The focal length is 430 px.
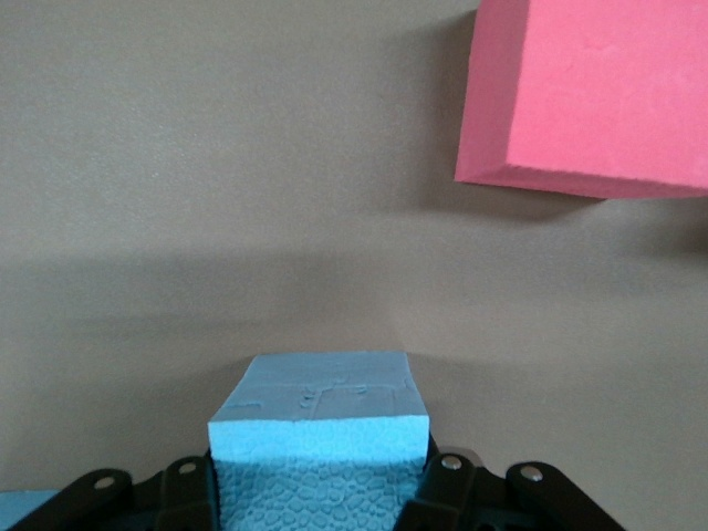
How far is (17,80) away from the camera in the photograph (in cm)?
15.7

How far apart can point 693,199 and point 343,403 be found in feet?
0.49

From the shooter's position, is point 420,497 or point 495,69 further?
point 495,69

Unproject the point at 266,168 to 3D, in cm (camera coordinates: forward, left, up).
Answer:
(16.0, 3.4, 3.7)

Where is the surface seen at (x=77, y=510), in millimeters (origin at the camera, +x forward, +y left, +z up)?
(95, 62, -55)

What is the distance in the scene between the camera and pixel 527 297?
16.5 cm

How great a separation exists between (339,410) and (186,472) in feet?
0.14

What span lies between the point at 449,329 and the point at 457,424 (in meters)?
0.04

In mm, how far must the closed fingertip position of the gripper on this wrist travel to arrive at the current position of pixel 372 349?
33

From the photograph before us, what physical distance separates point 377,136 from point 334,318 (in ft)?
0.23

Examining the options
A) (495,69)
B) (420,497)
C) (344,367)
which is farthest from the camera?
(344,367)

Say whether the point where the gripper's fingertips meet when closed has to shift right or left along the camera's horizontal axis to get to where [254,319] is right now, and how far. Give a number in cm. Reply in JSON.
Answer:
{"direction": "left", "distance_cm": 2.9}

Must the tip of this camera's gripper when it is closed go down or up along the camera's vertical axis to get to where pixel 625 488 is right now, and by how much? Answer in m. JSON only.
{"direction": "down", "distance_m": 0.032}

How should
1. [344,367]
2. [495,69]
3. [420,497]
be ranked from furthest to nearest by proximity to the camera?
[344,367], [495,69], [420,497]

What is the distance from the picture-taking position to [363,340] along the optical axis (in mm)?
169

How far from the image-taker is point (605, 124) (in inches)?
3.86

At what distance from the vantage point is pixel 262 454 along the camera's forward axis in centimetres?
11.0

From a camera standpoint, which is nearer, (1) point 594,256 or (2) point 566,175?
(2) point 566,175

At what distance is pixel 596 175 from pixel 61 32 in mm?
184

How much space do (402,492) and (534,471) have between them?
0.03 meters

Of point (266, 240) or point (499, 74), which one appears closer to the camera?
point (499, 74)

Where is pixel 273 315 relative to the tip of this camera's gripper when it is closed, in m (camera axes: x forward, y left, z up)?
(0.004, 0.022, 0.041)

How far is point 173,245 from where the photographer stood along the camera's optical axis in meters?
0.17

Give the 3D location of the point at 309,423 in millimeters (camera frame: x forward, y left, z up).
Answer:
(108, 12, -40)

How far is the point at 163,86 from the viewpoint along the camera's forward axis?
15.6cm

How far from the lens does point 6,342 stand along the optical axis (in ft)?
0.56

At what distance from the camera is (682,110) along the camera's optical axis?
97 mm
